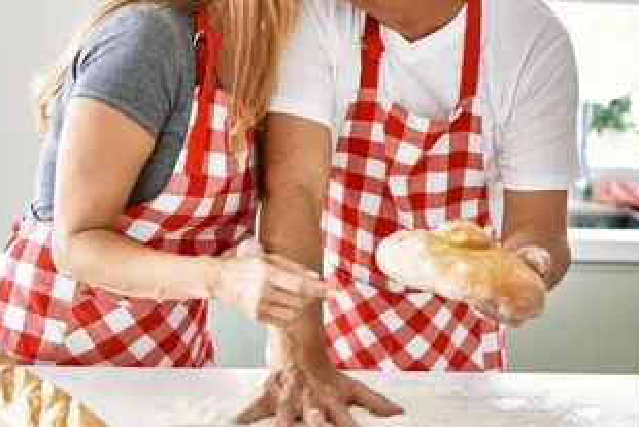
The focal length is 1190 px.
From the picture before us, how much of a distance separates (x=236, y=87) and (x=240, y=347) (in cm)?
106

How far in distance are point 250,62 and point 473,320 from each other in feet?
1.92

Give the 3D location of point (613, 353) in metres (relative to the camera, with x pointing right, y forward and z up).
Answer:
(0.63, 2.59, -0.30)

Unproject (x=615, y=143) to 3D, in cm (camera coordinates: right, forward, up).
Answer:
(76, 307, 18)

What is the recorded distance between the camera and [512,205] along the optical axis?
1781 millimetres

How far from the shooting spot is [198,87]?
151cm

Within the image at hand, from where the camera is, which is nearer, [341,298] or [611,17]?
[341,298]

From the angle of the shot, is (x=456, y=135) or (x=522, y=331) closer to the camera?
(x=456, y=135)

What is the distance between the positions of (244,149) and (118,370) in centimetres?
33

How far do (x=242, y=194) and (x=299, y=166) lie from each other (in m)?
0.09

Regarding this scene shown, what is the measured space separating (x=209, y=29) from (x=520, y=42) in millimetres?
508

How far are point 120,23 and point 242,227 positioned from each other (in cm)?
37

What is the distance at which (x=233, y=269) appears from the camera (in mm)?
1298

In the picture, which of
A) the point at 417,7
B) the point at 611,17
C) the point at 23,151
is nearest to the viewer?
the point at 417,7

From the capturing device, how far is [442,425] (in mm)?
1321

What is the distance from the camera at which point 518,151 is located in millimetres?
1770

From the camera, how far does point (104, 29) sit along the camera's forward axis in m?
1.47

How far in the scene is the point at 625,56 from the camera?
305 cm

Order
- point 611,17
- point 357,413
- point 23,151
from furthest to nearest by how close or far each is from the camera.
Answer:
point 611,17
point 23,151
point 357,413

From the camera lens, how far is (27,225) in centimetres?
164

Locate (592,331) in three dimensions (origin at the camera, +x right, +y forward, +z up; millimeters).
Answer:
(588, 2575, -253)

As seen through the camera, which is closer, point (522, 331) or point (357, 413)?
point (357, 413)

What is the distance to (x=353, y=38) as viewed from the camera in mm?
1745
